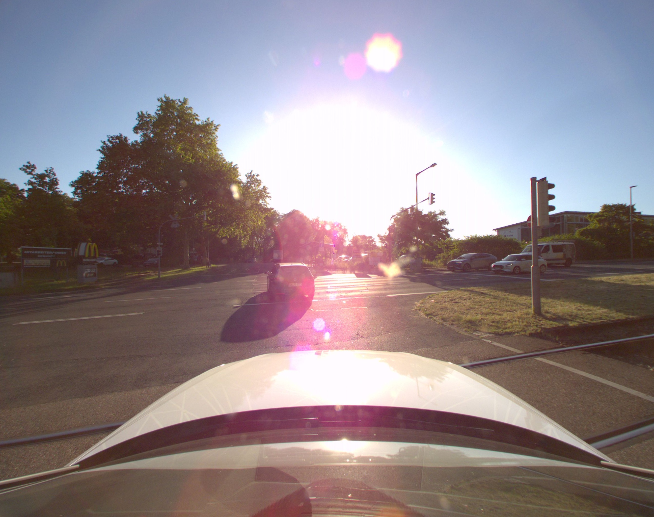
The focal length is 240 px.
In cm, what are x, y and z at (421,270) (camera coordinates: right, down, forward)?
(893, 137, 2439)

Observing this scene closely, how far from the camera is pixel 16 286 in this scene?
17.3m

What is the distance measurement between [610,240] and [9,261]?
104550mm

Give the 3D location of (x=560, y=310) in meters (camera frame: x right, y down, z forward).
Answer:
(5.71, 1.32, 6.10)

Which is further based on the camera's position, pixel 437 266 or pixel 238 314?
pixel 437 266

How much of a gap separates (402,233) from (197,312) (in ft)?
72.4

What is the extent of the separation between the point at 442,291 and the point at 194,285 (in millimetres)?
16669

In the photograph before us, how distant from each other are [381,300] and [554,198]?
5714 mm

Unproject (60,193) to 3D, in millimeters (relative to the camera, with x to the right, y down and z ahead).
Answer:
(-23219, -5393, 20949)

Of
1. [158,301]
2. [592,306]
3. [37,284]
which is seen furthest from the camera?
[37,284]

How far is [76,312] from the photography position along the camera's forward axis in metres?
8.96

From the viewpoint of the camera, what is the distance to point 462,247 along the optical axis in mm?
30057

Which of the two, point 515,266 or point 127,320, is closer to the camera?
point 127,320

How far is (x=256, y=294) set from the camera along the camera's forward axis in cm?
1173

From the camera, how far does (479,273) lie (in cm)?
2021

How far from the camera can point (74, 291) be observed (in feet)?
57.8

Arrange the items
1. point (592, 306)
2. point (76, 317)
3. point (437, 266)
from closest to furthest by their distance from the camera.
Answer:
point (592, 306) < point (76, 317) < point (437, 266)

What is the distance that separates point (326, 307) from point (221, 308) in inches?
143

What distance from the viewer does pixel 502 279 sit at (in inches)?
614

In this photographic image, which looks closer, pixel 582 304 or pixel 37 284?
pixel 582 304

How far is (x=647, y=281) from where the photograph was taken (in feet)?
36.7

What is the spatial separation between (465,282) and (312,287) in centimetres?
1047

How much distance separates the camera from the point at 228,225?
3389cm
